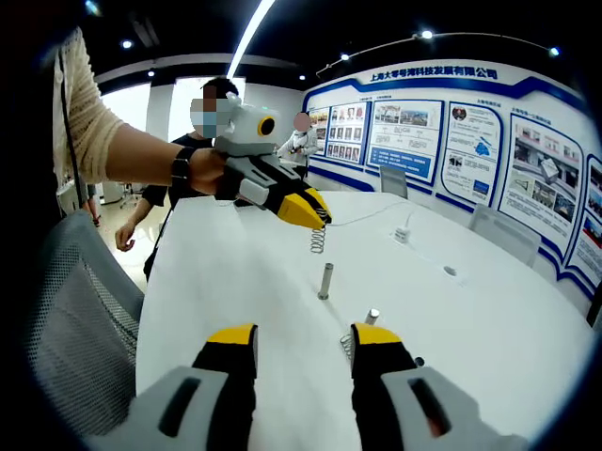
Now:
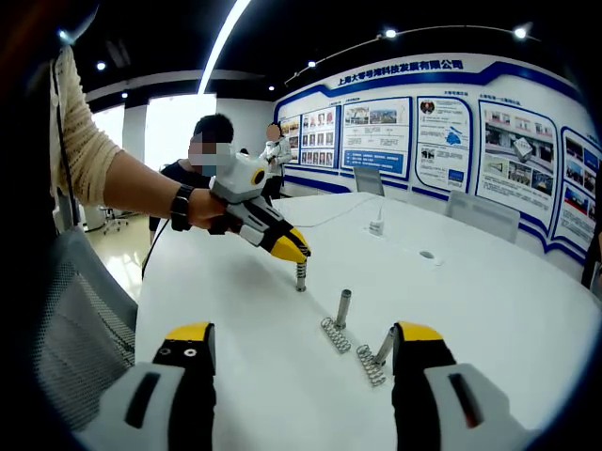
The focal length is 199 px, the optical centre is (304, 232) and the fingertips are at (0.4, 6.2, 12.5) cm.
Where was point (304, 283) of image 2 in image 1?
[327, 291]
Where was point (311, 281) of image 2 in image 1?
[333, 289]
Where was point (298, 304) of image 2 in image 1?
[319, 313]
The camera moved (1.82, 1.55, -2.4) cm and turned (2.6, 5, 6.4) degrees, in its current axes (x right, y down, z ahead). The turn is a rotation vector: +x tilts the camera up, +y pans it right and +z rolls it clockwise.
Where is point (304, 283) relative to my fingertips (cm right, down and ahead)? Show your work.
Match in image 1: (327, 291)
Lens distortion: small
Corrected for the turn = (327, 291) rotated by (-2.6, -5, -6.4) degrees = (317, 298)
Shift in y = 298 - 283 = 15 px
Pixels from centre = 298 - 232 = 66 px
Depth = (focal length × move down - pixels from centre × move ahead) / shift = (199 × 1.55 - 66 × (-2.4)) / 15 = (308.45 - (-158.4)) / 15 = 466.85 / 15 = 31.1 cm
Right of the camera ≈ -0.1 cm
Down from the camera ≈ 8.1 cm
From the fingertips = (right, down, depth) - fingertips = (-0.1, 8.1, 31.1) - (0.4, 6.2, 12.5) = (-0.5, 1.9, 18.6) cm
Between the fingers? no
